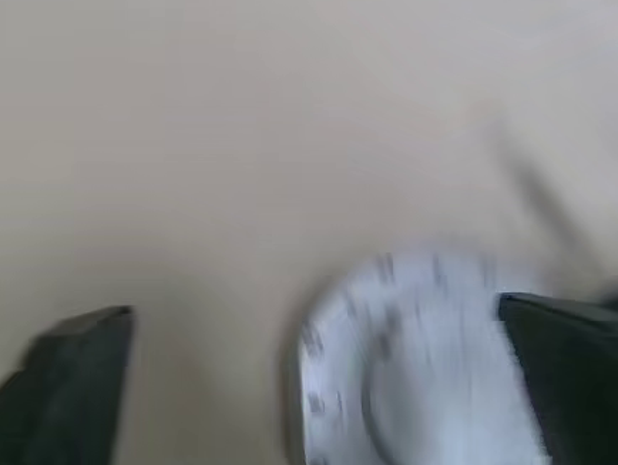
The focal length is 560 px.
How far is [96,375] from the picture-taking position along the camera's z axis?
78 millimetres

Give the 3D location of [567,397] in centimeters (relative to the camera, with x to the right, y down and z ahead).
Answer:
(3.8, 2.5, 8.6)

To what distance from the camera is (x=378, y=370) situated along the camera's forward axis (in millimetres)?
160

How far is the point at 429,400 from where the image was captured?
161 millimetres

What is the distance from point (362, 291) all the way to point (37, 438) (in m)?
0.124

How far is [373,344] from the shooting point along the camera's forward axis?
0.540 feet

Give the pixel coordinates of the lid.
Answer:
(427, 410)

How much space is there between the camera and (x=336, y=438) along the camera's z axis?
5.90 inches

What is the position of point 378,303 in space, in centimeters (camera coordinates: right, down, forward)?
(2.1, 2.2, 17.2)

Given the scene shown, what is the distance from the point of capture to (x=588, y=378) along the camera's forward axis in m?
0.081

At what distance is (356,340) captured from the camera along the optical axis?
0.540ft

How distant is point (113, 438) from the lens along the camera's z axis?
0.277 feet
